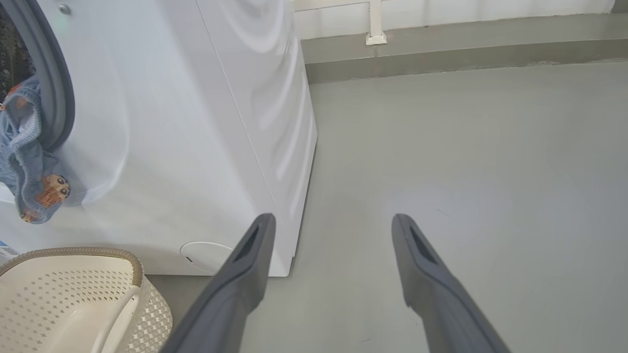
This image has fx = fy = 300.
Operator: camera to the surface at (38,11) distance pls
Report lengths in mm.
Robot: 244 mm
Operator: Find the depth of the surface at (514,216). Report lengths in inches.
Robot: 20.0 in
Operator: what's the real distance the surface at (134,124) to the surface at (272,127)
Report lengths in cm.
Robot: 17.8 cm
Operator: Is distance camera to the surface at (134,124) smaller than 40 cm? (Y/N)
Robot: Y
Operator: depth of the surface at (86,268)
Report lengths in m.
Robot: 0.476 m
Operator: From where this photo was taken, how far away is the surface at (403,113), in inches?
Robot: 31.3 in
